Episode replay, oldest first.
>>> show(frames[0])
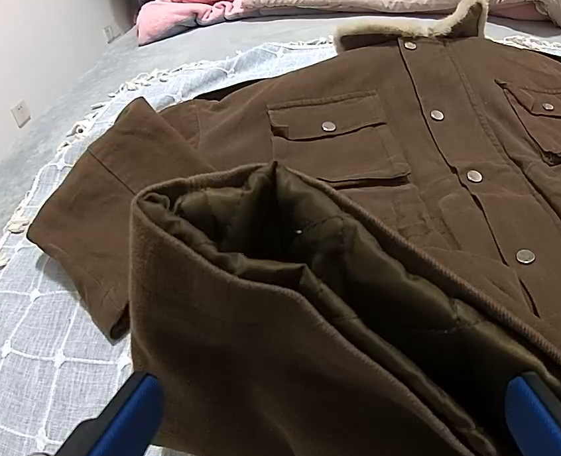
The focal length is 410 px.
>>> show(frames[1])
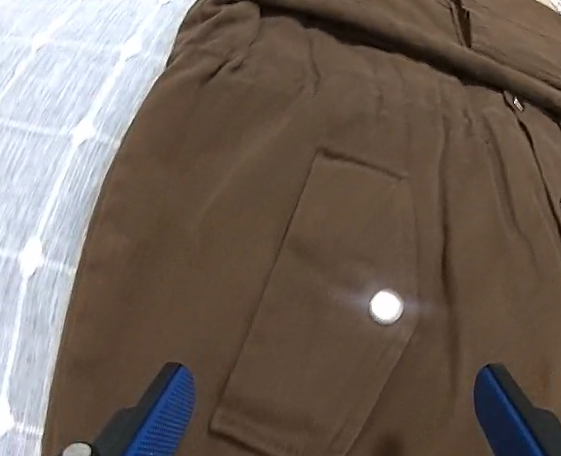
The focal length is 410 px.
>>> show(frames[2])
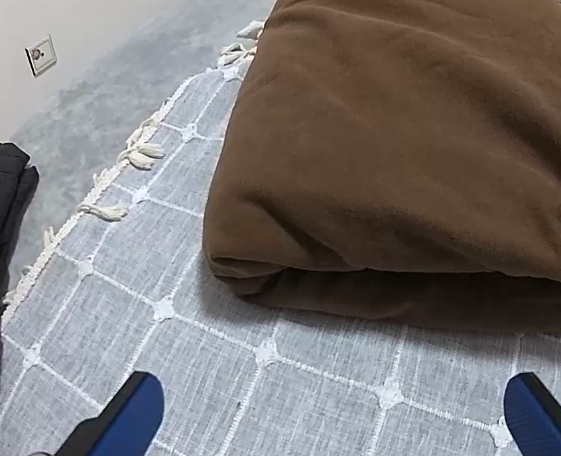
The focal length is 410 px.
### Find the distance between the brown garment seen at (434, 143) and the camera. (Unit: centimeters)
18.6

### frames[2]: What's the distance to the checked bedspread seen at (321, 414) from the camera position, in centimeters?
17.7

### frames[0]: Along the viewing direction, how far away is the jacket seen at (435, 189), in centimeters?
31.2

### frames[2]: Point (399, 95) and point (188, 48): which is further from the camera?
point (188, 48)

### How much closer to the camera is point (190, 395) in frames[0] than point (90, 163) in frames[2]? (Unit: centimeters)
17.1

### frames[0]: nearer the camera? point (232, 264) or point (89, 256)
point (232, 264)

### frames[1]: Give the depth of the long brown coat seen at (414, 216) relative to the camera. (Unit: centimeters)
19.3

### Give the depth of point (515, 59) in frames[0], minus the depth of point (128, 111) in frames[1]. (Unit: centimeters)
21.9

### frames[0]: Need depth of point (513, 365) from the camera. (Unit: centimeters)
9.4

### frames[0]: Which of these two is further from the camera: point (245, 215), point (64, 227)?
point (64, 227)

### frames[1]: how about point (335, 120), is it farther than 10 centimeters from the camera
Yes

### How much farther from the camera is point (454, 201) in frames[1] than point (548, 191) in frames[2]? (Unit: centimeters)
4.5

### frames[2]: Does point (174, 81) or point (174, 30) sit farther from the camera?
point (174, 30)

